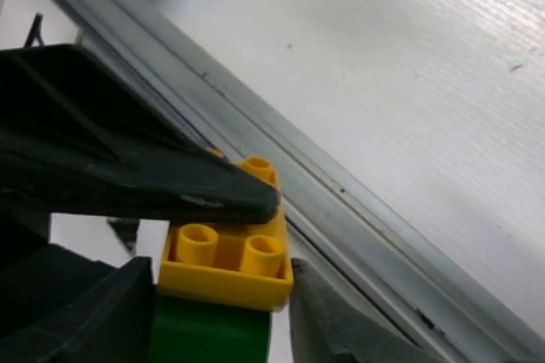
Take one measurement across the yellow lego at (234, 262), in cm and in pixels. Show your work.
Physical size ~ 3.1 cm
Opposite edges: (160, 272), (288, 256)
Apparent size = sqrt((288 - 160)**2 + (272 - 256)**2) = 129 px
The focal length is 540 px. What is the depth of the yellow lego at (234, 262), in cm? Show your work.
Depth = focal length * physical size / apparent size = 540 * 3.1 / 129 = 13.0 cm
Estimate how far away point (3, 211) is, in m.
0.168
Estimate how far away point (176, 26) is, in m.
0.488
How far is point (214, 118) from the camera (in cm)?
45.9
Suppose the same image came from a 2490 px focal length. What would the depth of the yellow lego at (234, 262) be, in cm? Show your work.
Depth = focal length * physical size / apparent size = 2490 * 3.1 / 129 = 59.8 cm
